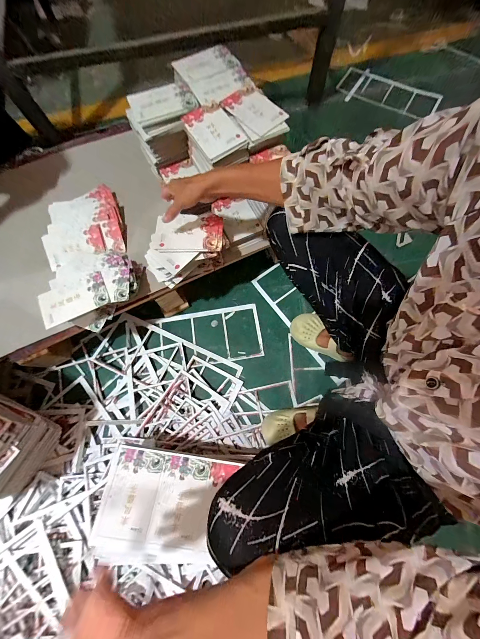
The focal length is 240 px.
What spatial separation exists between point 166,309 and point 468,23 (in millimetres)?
1800

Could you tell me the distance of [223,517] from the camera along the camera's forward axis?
268 mm

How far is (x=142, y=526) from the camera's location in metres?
0.438

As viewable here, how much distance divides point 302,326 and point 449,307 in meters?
0.435

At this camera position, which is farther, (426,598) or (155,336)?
(155,336)

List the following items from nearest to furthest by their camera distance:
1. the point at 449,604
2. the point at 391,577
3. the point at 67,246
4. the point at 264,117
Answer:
the point at 449,604, the point at 391,577, the point at 264,117, the point at 67,246

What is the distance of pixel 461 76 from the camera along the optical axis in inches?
39.68

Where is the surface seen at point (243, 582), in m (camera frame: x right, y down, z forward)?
(0.003, 0.247, 0.221)

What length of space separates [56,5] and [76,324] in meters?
1.611

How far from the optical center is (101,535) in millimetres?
430

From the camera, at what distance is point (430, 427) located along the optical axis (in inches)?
9.41

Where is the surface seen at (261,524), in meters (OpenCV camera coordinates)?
(0.024, 0.227, 0.262)

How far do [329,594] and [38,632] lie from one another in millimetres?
642

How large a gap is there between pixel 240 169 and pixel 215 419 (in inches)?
21.75

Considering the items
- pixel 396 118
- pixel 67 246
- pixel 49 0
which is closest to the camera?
pixel 67 246

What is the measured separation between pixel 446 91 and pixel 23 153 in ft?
5.602

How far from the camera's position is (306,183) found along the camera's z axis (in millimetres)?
335

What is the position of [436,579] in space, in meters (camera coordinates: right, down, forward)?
(0.148, 0.197, 0.178)

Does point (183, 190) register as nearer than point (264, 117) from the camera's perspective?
Yes

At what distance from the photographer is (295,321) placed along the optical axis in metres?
0.661

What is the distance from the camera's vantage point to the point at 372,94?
971 mm

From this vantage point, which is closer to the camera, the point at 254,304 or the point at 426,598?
the point at 426,598

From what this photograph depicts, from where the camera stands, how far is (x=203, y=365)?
666 millimetres
